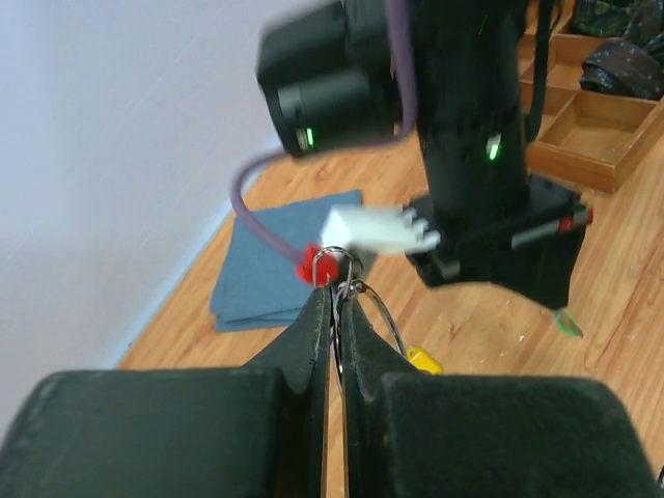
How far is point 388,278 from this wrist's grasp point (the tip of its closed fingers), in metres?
0.389

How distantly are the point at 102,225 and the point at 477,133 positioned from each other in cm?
65.6

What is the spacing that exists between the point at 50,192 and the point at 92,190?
57 millimetres

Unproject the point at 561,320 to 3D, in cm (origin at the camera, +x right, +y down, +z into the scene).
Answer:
(22.4, 6.8, 40.4)

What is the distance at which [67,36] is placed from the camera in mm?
559

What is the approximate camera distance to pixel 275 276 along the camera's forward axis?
61.4 cm

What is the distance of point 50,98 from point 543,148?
660mm

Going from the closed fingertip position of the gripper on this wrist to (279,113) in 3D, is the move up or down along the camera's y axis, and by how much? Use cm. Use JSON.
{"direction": "up", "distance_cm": 8.7}

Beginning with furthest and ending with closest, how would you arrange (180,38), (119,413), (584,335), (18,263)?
(180,38) > (18,263) > (584,335) > (119,413)

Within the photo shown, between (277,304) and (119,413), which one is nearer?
(119,413)

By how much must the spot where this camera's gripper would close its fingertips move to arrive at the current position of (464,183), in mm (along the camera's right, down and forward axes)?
(68, -55, 66)

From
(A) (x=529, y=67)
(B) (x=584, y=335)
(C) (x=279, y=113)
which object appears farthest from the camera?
(A) (x=529, y=67)

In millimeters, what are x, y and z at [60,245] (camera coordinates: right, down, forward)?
(-440, -12, 634)

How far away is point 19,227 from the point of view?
59.1 centimetres

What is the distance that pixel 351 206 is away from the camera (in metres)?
0.612

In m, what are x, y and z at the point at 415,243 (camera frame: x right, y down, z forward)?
(0.043, -0.005, 0.228)

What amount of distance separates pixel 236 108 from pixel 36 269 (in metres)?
0.427

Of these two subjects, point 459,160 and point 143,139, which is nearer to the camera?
point 459,160

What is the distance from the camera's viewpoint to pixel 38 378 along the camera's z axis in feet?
2.207

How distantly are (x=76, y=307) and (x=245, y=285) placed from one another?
0.999 feet

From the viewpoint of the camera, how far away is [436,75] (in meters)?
0.187

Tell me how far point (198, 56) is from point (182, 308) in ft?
1.430

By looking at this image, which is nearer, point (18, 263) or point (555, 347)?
point (555, 347)

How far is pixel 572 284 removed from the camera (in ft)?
1.367

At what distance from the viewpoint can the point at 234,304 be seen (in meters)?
0.623

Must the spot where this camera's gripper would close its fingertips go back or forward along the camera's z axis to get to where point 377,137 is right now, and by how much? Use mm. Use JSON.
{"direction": "forward", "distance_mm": 60}

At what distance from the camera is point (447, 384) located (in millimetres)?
33
